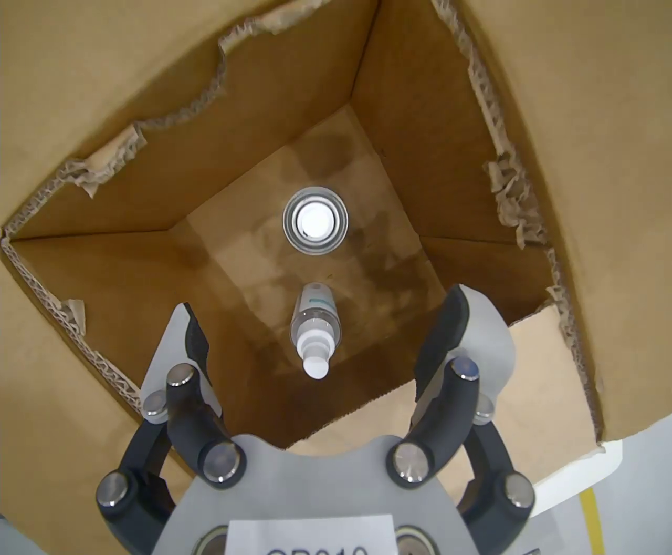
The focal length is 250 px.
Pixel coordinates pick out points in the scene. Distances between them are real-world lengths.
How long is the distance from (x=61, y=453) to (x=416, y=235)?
1.023 ft

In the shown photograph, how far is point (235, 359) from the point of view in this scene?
236 millimetres

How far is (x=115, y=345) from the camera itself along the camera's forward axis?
0.142 meters

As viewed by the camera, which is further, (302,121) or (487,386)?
(302,121)

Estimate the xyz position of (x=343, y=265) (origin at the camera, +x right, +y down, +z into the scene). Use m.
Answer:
(0.015, -0.011, 0.271)

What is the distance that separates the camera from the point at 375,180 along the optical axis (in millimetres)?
250

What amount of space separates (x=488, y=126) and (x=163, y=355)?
0.164 m

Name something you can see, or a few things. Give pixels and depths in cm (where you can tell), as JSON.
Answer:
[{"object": "spray can", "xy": [315, 220], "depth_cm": 15.7}, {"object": "open box", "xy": [420, 158], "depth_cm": 17.8}, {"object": "small clear spray bottle", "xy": [313, 327]}]

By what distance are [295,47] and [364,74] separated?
0.081 m

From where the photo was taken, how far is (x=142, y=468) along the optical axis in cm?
6.7

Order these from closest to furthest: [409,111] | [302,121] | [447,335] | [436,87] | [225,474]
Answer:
[225,474] < [447,335] < [436,87] < [409,111] < [302,121]

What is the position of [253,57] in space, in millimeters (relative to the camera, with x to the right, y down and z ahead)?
(-34, -101, 110)

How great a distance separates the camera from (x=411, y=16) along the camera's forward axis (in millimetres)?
110

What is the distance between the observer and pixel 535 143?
0.326ft

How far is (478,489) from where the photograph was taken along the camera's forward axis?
2.66 inches

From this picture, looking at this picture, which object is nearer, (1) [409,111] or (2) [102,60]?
(2) [102,60]

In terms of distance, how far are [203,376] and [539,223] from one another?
15.5 centimetres

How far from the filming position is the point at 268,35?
0.103 meters
